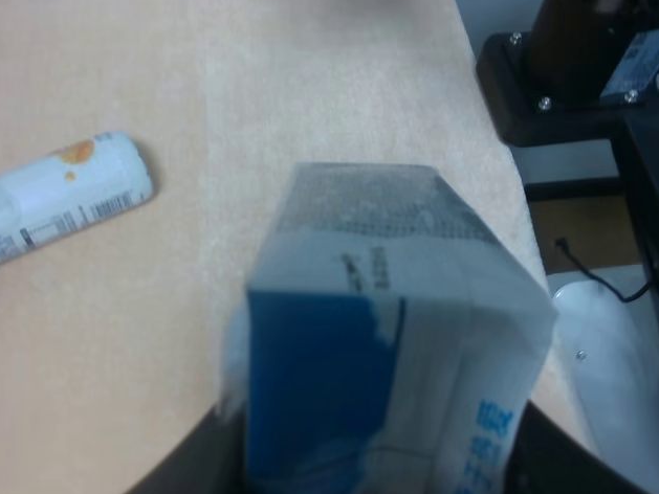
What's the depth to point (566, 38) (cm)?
40.6 cm

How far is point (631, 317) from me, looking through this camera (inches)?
24.5 in

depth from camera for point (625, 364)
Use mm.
593 mm

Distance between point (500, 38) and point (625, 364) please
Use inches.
12.7 in

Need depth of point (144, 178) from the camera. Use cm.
40.0 cm

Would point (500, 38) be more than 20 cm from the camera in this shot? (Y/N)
Y

